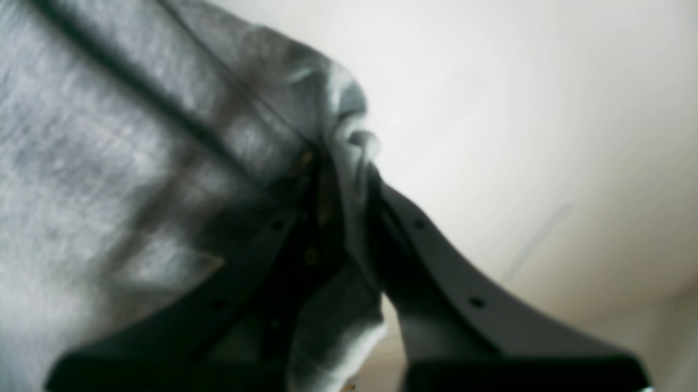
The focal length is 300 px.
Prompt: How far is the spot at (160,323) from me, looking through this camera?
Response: It's about 5.2 centimeters away.

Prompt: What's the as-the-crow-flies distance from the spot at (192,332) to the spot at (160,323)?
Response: I'd say 0.7 centimeters.

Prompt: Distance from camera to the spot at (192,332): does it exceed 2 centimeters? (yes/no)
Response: Yes.

